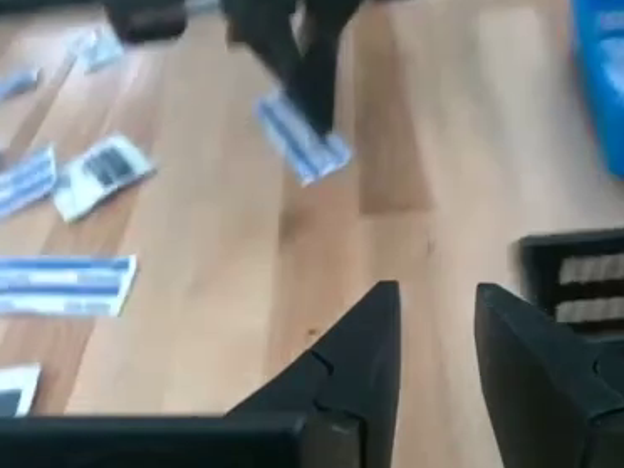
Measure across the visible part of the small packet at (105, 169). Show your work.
Physical size: about 5.6 cm
Edges: (55, 202), (138, 149)
Size in the image = sqrt((138 - 55)^2 + (202 - 149)^2) = 98 px
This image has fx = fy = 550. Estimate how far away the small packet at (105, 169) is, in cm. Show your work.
Distance = focal length * physical size / size in the image = 550 * 5.6 / 98 = 31.4 cm
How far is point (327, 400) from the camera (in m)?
0.062
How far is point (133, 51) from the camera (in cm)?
42.5
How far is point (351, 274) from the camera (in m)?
0.263
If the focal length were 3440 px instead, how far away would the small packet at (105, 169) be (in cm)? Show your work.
Distance = focal length * physical size / size in the image = 3440 * 5.6 / 98 = 196.6 cm
